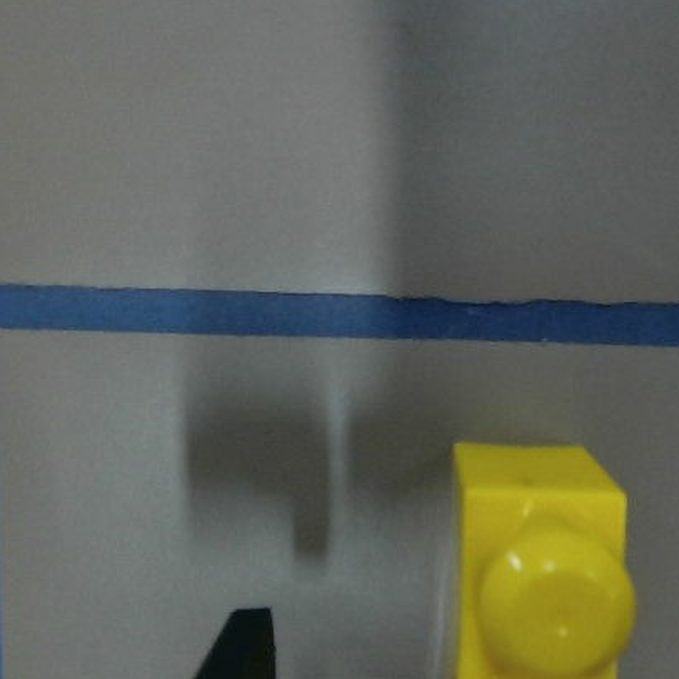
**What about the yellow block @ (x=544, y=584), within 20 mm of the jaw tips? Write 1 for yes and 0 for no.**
0

